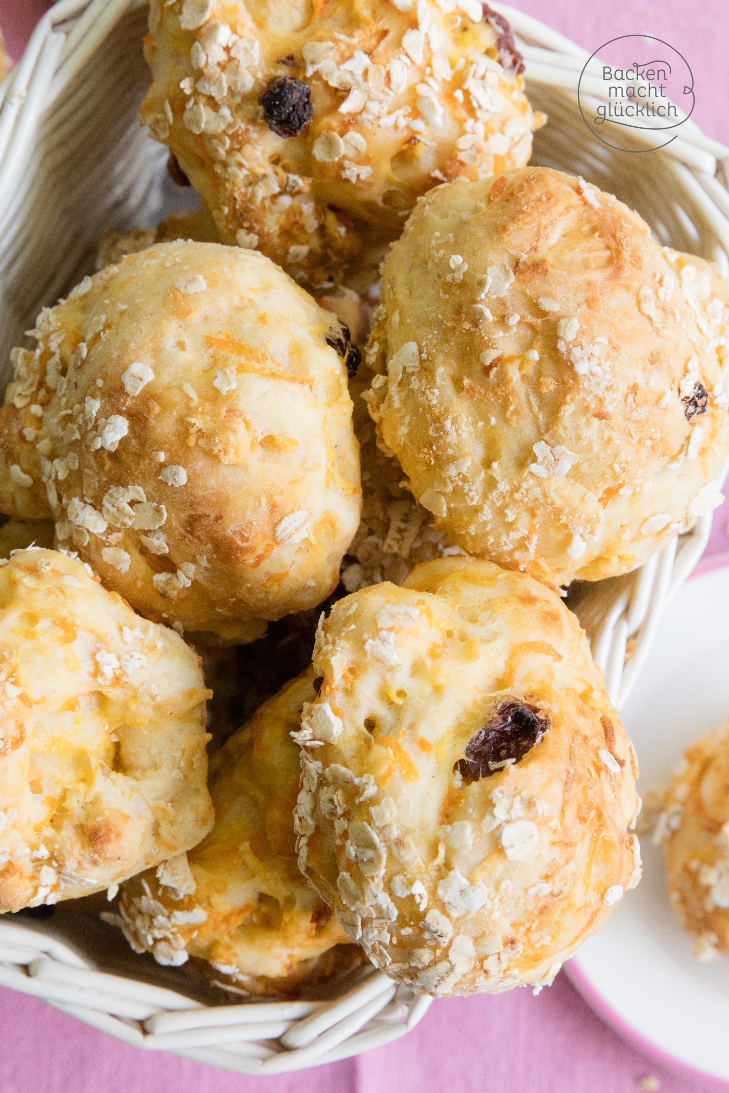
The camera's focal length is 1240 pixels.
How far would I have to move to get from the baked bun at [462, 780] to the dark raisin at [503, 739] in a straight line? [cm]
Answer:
1.0 centimeters.
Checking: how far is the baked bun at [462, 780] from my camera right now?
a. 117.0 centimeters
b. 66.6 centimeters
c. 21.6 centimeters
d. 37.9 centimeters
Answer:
c
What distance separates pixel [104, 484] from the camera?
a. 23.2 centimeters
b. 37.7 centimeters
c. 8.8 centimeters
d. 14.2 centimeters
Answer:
a
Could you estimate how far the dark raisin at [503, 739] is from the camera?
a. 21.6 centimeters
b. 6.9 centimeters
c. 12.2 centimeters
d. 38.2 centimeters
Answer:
a
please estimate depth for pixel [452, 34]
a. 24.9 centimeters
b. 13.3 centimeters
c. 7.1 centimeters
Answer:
a
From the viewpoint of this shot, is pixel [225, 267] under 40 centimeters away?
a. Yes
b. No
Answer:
a
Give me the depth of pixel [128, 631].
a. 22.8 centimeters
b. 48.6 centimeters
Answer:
a
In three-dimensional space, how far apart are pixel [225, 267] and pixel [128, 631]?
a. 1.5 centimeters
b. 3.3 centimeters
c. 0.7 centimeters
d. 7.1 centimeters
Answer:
d
